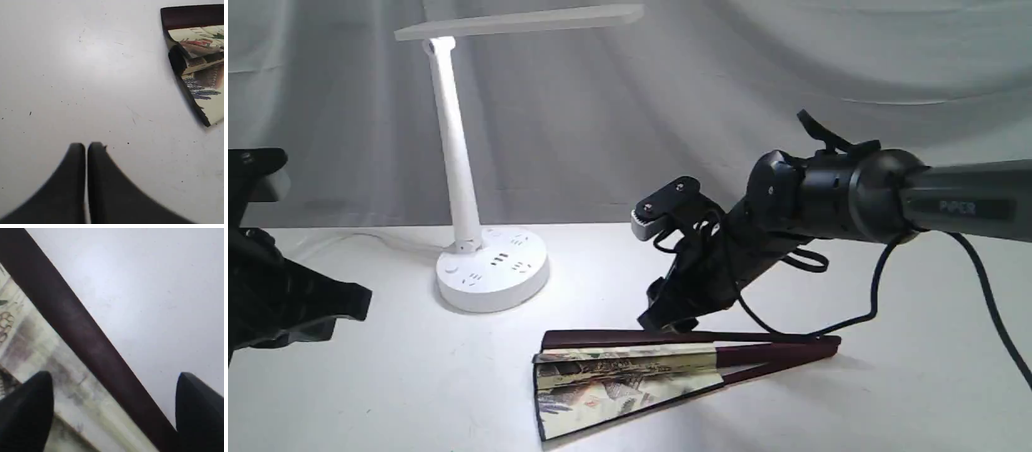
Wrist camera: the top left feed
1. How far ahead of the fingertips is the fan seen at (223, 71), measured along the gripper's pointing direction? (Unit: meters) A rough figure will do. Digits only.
0.19
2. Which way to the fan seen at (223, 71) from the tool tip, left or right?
right
